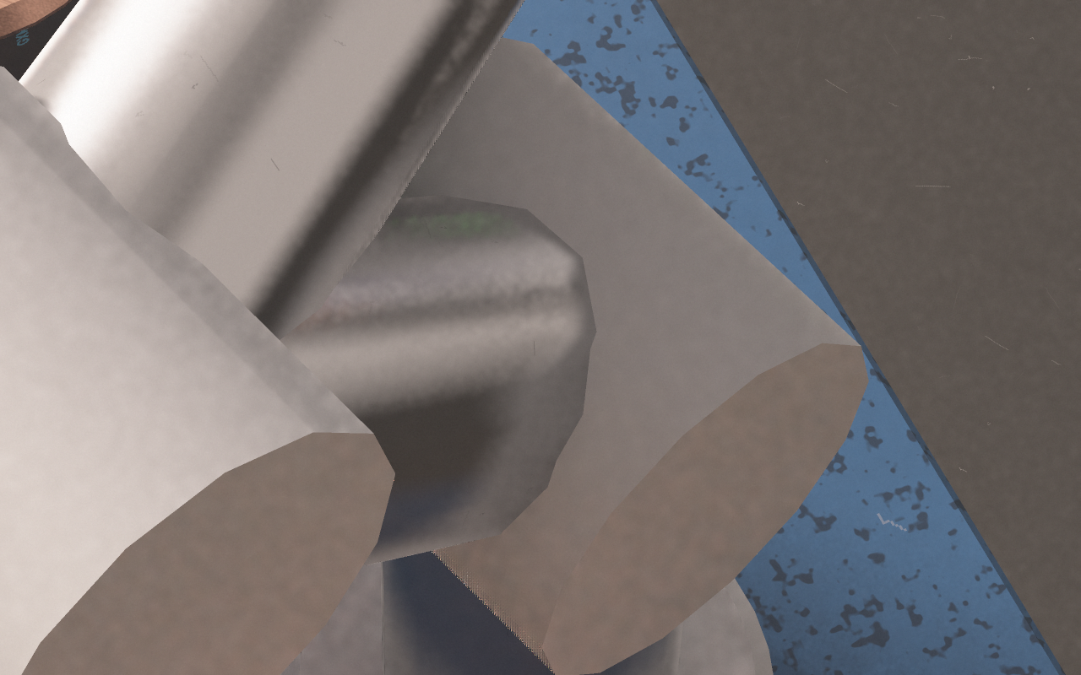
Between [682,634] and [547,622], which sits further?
[682,634]

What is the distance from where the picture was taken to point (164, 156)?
0.591m

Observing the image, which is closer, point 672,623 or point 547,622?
point 547,622

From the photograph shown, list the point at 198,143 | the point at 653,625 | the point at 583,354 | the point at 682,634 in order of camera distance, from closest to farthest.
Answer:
1. the point at 198,143
2. the point at 583,354
3. the point at 653,625
4. the point at 682,634

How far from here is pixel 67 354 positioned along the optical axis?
1.818 feet

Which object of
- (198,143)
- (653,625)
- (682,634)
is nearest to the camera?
(198,143)

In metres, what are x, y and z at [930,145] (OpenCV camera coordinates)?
(0.185, -0.091, 2.001)

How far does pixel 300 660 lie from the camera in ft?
2.690

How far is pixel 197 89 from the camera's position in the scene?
601 millimetres

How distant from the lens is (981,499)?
1.905m

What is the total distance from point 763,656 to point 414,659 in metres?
0.088

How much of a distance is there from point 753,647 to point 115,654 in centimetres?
28.2

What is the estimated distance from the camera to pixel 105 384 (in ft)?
1.811

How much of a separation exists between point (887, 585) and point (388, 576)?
150mm

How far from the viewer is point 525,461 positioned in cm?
65.7

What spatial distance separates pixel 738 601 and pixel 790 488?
117 millimetres

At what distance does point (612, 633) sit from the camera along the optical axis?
70.2 cm

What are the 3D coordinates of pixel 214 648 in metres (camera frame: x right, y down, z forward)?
(-0.045, 0.043, 0.584)

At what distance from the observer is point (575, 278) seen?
2.203 ft

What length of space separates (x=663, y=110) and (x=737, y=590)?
0.456 ft

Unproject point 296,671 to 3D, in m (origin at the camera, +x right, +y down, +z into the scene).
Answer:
(-0.047, 0.065, 0.819)

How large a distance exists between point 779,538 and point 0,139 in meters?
0.330

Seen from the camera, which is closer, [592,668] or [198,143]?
[198,143]
